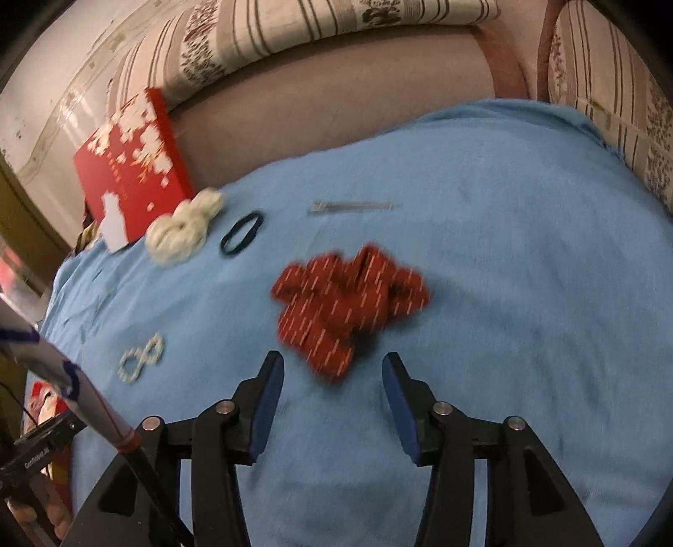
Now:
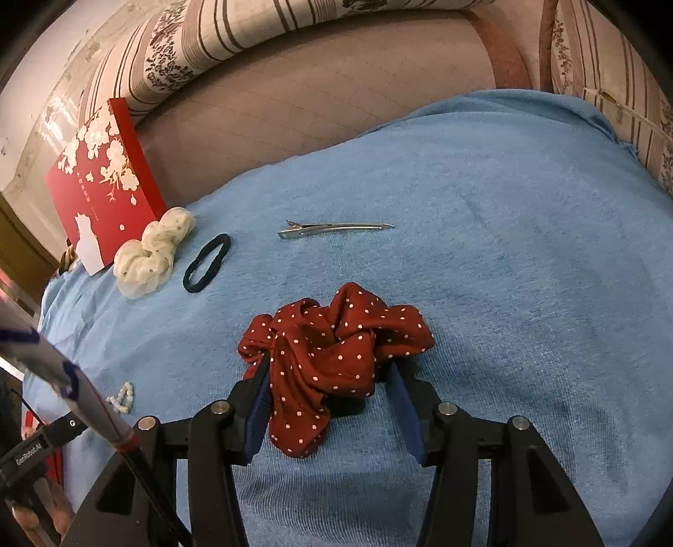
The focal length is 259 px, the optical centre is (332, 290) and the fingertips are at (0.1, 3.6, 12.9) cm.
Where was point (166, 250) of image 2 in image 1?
[201, 224]
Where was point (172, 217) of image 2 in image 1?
[207, 195]
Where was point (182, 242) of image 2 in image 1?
[215, 217]
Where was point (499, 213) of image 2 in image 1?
[491, 199]
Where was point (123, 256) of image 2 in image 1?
[157, 228]
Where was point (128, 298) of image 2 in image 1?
[158, 265]
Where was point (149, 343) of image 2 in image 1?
[181, 302]
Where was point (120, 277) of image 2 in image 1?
[152, 247]
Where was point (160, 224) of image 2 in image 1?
[195, 201]
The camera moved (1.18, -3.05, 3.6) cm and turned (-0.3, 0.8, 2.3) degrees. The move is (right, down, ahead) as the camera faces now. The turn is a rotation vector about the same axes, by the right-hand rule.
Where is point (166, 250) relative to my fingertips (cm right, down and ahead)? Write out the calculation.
Match in image 1: (201, 224)
Lens distortion: too large to triangulate
Depth ≈ 22.1 cm
Right of the camera ≈ -16.7 cm
Down from the camera ≈ -4.0 cm
From the fingertips = (right, down, depth) − fingertips = (-16.7, -4.0, 22.1) − (0.1, 3.6, 12.9) = (-16.8, -7.6, 9.2) cm
Between the fingers? no
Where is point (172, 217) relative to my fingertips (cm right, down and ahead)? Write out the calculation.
Match in image 1: (207, 195)
Lens distortion: too large to triangulate
Depth ≈ 23.6 cm
Right of the camera ≈ -17.4 cm
Down from the camera ≈ -8.0 cm
From the fingertips = (right, down, depth) − fingertips = (-17.4, -8.0, 23.6) − (0.1, 3.6, 12.9) = (-17.5, -11.6, 10.7) cm
Between the fingers? no
